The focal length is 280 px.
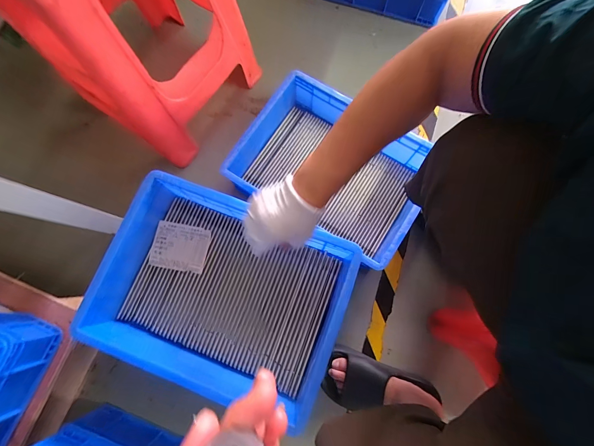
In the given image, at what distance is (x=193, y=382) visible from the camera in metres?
0.436

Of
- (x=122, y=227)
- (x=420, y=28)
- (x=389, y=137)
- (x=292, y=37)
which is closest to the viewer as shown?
(x=389, y=137)

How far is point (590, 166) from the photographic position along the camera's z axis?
0.672 feet

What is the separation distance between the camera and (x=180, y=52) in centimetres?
89.2

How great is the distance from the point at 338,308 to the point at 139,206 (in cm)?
39.3

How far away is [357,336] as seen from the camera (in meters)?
0.638

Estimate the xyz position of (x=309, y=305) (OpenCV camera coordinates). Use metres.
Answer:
(0.023, 0.156, 0.532)

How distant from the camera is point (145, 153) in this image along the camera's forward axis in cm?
83.9

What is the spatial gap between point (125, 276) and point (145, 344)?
129 millimetres

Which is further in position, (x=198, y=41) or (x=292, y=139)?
(x=198, y=41)

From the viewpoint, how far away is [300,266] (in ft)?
1.767

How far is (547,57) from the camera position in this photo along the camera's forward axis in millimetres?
214

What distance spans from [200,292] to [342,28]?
84.4 cm

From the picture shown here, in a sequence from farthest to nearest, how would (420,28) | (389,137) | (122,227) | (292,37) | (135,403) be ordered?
(292,37) → (420,28) → (135,403) → (122,227) → (389,137)

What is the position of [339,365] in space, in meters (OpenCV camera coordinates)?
(0.086, 0.289, 0.571)

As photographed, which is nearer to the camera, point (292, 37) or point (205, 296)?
point (205, 296)

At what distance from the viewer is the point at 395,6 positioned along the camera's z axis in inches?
29.84

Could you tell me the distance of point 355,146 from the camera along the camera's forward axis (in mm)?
355

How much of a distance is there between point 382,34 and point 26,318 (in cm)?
110.7

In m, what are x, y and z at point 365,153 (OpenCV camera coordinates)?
(0.088, -0.089, 0.362)

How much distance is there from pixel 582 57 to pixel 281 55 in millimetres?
973

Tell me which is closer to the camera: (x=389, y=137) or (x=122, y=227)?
(x=389, y=137)

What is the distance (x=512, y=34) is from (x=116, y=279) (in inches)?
24.76
